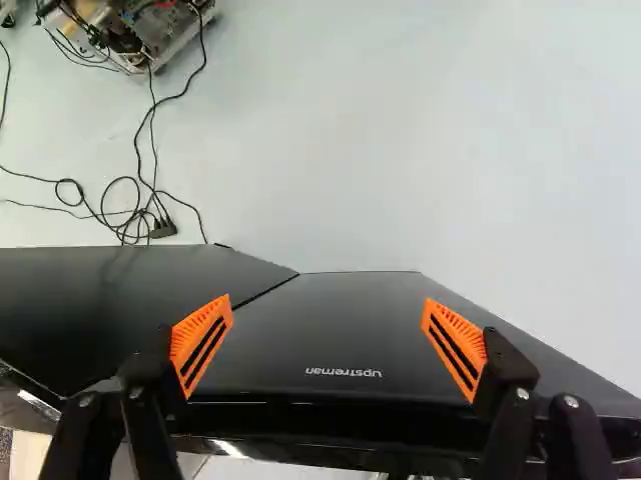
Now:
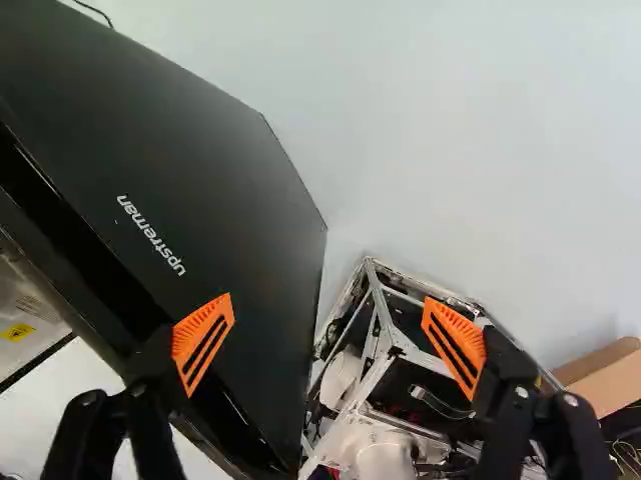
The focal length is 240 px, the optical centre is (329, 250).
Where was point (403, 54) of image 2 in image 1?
[421, 226]
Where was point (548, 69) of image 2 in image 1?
[555, 226]
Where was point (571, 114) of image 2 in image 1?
[590, 260]
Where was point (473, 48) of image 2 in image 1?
[481, 217]
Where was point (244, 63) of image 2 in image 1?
[295, 238]
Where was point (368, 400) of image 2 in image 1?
out of view
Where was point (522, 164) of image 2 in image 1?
[553, 307]
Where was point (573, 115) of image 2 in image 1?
[592, 261]
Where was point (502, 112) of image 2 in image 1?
[520, 263]
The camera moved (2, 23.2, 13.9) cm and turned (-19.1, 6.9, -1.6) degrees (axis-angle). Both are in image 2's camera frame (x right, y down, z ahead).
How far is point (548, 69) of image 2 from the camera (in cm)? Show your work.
Same point in image 1: (555, 226)
Lens distortion: too large to triangulate
Estimated depth ≈ 75.2 cm
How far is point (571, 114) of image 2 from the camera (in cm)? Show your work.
Same point in image 1: (590, 260)
Lens distortion: too large to triangulate
Estimated depth ≈ 79.4 cm
